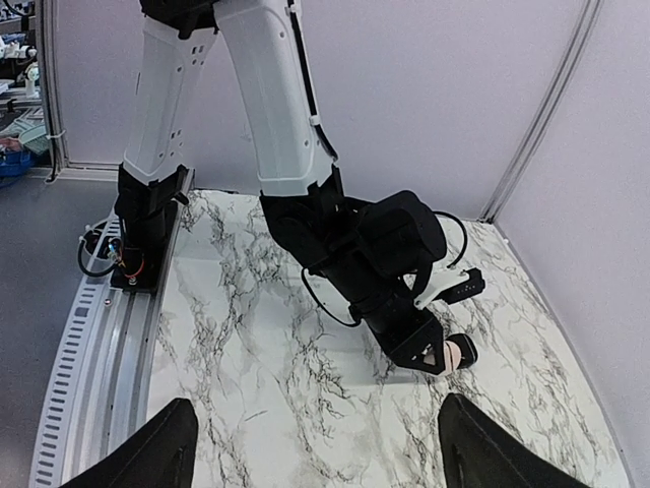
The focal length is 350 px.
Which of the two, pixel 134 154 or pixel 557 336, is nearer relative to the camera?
pixel 134 154

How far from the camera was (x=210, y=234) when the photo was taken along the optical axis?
54.9 centimetres

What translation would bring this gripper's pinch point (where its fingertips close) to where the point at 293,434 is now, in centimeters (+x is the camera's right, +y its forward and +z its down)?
(-2.7, 25.0, 15.9)

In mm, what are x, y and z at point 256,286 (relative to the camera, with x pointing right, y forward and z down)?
(-85, 491, 63)

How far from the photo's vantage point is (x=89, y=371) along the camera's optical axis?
1.081 ft

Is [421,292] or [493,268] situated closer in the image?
[421,292]

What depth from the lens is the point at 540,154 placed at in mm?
688

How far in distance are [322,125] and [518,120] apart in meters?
0.460

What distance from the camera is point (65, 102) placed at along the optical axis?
512mm

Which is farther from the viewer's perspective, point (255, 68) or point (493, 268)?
point (493, 268)

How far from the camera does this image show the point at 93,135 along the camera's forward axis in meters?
0.572

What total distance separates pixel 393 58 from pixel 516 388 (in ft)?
1.954

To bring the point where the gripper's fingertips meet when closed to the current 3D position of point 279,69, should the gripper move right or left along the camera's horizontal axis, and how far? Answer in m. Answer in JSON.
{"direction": "left", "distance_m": 0.030}

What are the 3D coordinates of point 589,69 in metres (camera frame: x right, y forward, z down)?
(0.585, 0.528, -0.368)

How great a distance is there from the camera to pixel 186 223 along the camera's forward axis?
0.554 meters

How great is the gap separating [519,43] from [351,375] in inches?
27.60

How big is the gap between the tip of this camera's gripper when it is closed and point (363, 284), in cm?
25.6

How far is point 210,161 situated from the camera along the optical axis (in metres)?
0.664

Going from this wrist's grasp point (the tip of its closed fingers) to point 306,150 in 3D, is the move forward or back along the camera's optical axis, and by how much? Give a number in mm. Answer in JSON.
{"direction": "forward", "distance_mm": 196}

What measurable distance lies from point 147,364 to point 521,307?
2.077 ft

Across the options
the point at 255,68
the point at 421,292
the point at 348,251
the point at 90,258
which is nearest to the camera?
the point at 255,68

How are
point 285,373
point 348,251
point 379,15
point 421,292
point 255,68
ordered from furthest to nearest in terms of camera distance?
1. point 379,15
2. point 285,373
3. point 421,292
4. point 348,251
5. point 255,68

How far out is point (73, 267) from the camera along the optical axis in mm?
428

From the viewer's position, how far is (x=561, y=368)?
49.0 cm

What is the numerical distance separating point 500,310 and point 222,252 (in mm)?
489

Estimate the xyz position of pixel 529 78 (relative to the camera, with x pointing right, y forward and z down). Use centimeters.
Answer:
(46.8, 61.5, -35.7)

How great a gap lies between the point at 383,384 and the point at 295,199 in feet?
0.869
